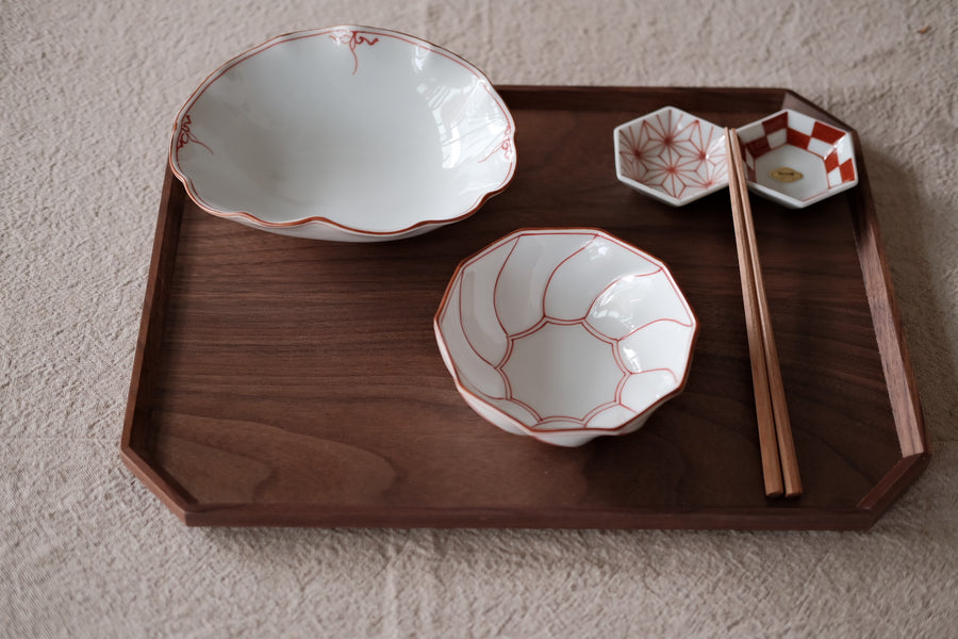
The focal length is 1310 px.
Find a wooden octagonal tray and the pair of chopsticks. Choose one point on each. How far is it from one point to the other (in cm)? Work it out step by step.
Wooden octagonal tray: at (396, 425), depth ≈ 67.4 cm
Pair of chopsticks: at (760, 339), depth ≈ 69.3 cm
Difference across the image ≈ 19.6 cm
Depth difference = 69.3 - 67.4 = 1.9 cm
Distance = sqrt(difference across the image^2 + depth difference^2) = sqrt(19.6^2 + 1.9^2) = 19.7 cm
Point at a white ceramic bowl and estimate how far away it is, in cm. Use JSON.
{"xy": [345, 135], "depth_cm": 78.1}
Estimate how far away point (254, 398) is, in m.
0.68
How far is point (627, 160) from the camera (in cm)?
76.1
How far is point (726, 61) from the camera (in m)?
0.90
